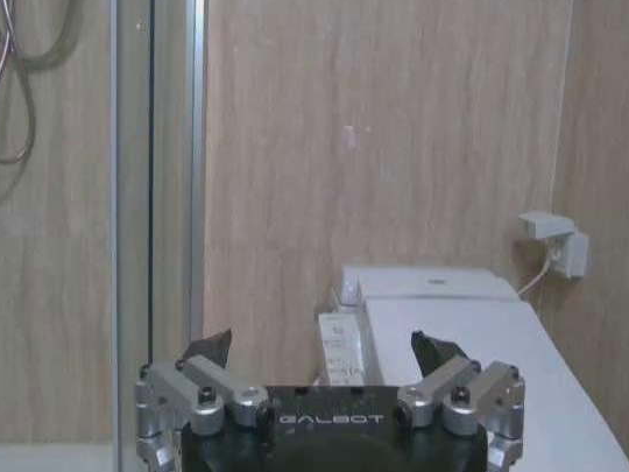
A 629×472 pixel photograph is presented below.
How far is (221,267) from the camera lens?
3.500 ft

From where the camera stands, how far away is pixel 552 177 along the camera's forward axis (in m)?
1.161

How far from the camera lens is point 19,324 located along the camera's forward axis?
3.265 ft

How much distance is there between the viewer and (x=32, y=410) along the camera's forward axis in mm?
1009

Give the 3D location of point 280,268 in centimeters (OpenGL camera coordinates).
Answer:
(-9.9, -7.1, -108.5)

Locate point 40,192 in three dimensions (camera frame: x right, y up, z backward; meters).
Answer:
(-0.730, 0.086, -0.983)

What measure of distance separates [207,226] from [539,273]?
3.345 feet

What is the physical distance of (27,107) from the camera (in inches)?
37.83

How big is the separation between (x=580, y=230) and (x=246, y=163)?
0.948 metres

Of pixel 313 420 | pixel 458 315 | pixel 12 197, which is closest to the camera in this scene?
pixel 313 420

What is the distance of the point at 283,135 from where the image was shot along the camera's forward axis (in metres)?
1.058

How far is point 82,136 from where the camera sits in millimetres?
986

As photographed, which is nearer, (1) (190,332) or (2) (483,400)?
(2) (483,400)

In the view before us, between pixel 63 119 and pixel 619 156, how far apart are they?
1.437m

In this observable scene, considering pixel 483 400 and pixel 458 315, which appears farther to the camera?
pixel 458 315

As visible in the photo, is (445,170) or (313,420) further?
(445,170)

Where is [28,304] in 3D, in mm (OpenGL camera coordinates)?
(-767, -138, -995)

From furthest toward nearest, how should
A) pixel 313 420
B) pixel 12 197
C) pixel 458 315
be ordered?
1. pixel 12 197
2. pixel 458 315
3. pixel 313 420

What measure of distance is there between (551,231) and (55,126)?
1.346 m

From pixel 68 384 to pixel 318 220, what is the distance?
76.5 centimetres

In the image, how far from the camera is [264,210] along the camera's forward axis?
106.8 cm

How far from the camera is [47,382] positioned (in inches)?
39.81

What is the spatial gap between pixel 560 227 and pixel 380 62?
0.598 m
